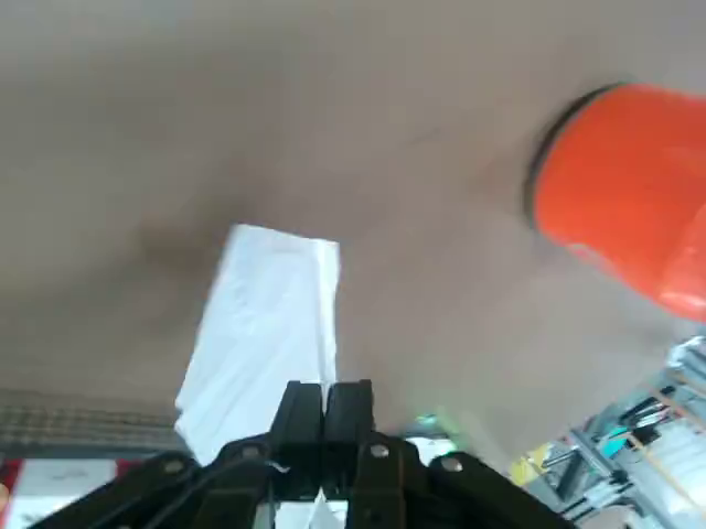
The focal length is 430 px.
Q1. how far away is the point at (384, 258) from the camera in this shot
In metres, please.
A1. Approximately 0.440 metres.

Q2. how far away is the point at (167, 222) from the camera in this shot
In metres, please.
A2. Approximately 0.338 metres.

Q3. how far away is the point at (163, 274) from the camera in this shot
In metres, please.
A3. Approximately 0.360 metres.

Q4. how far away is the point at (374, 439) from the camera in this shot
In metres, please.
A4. Approximately 0.108 metres.

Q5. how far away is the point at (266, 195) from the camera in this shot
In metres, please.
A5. Approximately 0.358 metres.

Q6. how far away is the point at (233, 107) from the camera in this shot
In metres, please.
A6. Approximately 0.314 metres.

